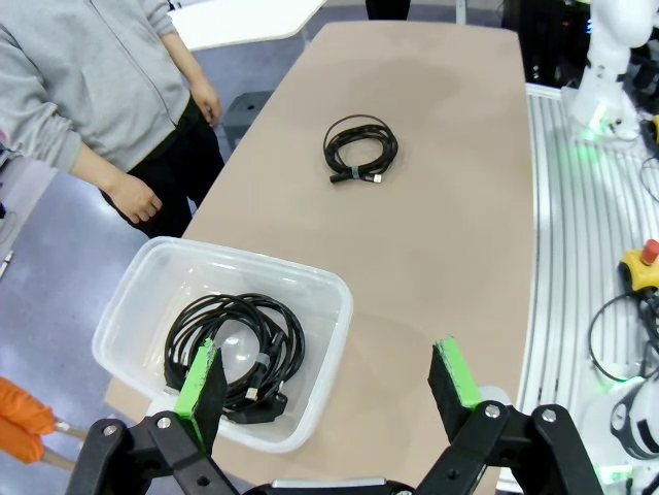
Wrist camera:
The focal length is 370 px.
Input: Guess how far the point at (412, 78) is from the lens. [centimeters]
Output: 78.5 centimeters
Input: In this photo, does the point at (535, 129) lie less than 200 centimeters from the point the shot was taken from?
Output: Yes
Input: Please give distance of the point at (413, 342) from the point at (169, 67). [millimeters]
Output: 857 millimeters
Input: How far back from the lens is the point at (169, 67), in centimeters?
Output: 81.4 centimeters
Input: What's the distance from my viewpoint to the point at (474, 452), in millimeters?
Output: 78 millimeters
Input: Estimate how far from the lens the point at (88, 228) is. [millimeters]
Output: 2117 millimeters
